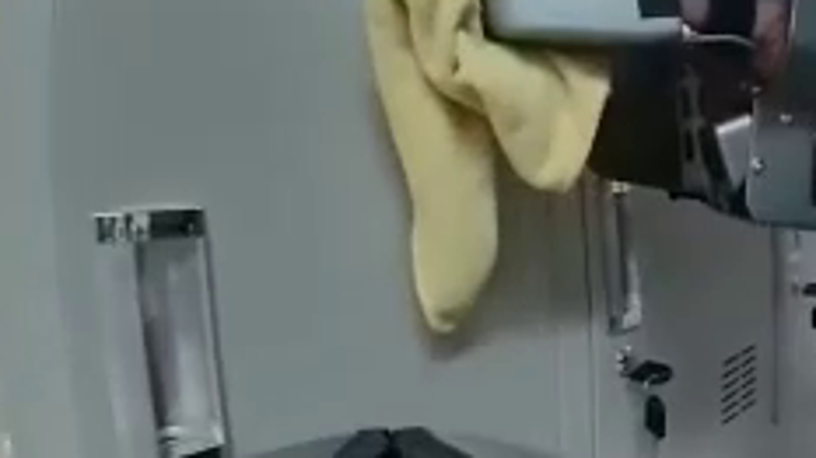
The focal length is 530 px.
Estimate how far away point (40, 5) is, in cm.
19.5
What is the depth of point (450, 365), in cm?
26.8
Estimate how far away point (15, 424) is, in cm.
17.3
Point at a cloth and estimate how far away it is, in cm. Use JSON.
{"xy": [464, 99], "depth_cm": 21.9}
